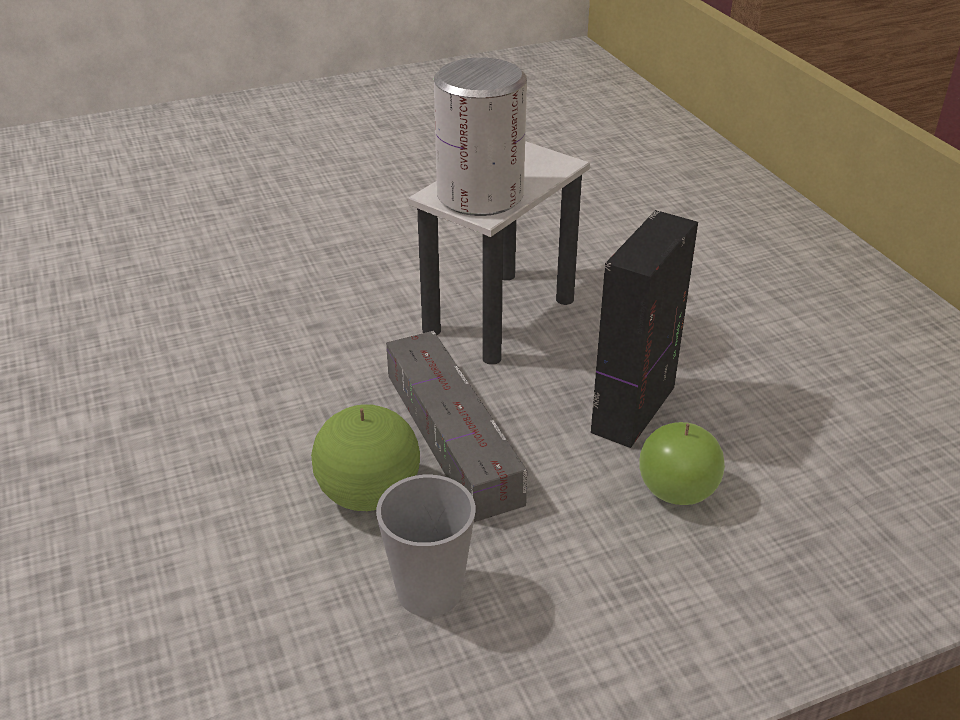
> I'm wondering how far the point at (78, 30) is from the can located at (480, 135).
73.7 cm
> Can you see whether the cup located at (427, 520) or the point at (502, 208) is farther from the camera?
the point at (502, 208)
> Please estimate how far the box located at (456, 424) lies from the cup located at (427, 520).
11.1 cm
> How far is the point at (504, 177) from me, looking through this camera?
85.2 cm
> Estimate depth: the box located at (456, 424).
82.5 cm
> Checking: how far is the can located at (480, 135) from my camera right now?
82.3 cm
